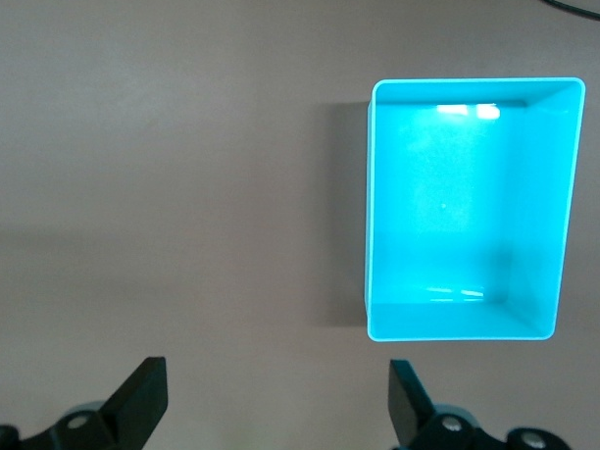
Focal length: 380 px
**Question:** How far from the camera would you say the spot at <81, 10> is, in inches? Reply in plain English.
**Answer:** The camera is separated from the spot at <81, 10> by 20.5 inches.

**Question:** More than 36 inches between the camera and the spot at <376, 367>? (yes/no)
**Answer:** No.

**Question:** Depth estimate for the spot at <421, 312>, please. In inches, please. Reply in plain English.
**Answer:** The distance from the camera to the spot at <421, 312> comes out to 21.6 inches.

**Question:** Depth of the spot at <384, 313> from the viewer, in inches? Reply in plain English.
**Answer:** From the lens, the spot at <384, 313> is about 21.6 inches away.

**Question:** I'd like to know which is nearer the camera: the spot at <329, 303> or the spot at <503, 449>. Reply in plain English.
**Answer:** Between the spot at <329, 303> and the spot at <503, 449>, the one closer to the camera is the spot at <503, 449>.

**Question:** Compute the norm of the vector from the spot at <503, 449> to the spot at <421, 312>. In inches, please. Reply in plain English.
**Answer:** Between the spot at <503, 449> and the spot at <421, 312>, the distance is 18.6 inches.

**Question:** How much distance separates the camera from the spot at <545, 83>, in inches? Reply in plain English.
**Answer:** The z-distance from the camera to the spot at <545, 83> is 17.0 inches.

